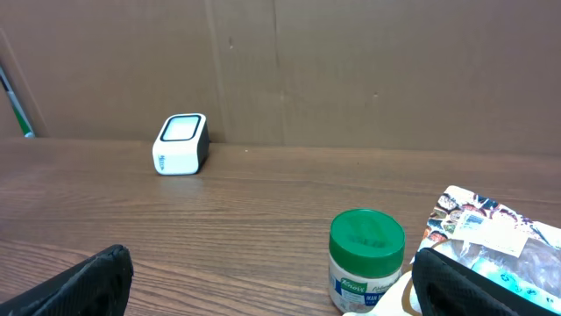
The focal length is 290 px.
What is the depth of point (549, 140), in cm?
51.5
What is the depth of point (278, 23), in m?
0.550
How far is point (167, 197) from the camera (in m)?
0.484
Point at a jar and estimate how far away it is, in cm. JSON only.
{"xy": [366, 233], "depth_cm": 24.9}
